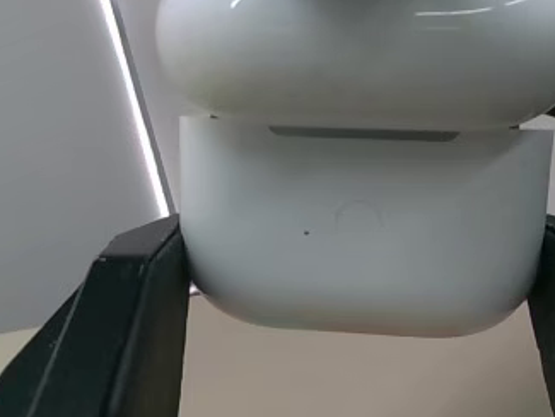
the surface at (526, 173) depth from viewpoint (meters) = 0.083
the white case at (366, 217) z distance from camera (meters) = 0.085
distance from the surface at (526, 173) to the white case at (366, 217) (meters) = 0.021
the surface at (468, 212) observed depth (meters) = 0.083
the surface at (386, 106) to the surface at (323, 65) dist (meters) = 0.009
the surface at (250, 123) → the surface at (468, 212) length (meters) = 0.029
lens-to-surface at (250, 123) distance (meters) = 0.085
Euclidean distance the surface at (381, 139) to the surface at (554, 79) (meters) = 0.021
